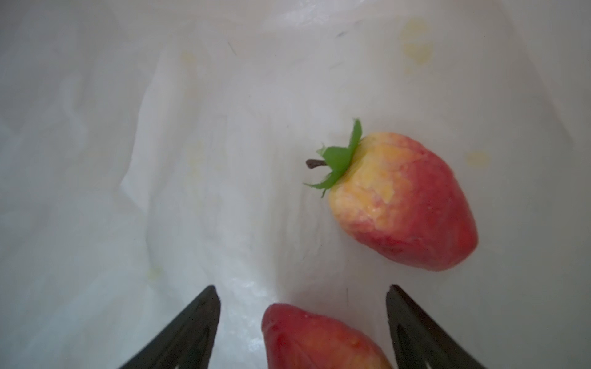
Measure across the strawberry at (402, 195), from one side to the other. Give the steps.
Physical size ≈ 5.2 cm
Opposite edges: (352, 236), (445, 162)
Apparent size = sqrt((445 - 352)^2 + (236 - 162)^2) = 119 px
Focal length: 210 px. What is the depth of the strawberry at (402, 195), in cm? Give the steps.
Distance from the camera = focal length * physical size / apparent size = 210 * 5.2 / 119 = 9.2 cm
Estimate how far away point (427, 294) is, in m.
0.116
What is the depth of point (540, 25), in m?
0.131
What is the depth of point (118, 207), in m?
0.171
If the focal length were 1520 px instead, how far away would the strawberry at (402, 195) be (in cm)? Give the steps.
Distance from the camera = focal length * physical size / apparent size = 1520 * 5.2 / 119 = 66.4 cm
